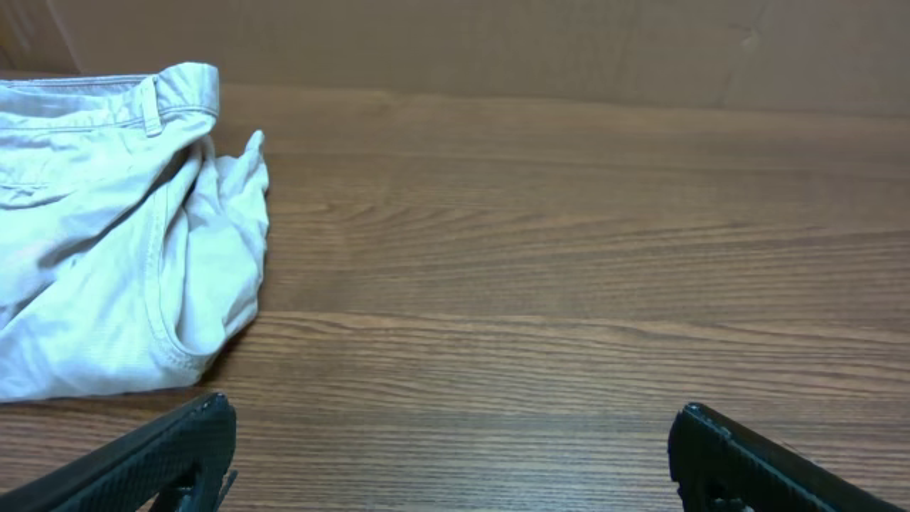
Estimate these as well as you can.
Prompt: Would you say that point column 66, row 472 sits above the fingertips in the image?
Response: no

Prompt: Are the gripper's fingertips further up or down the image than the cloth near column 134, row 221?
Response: down

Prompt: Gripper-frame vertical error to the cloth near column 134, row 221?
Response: 0.033m down

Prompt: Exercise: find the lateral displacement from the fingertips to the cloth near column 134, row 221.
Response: 0.200m to the left

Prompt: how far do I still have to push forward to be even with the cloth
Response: 0.194m

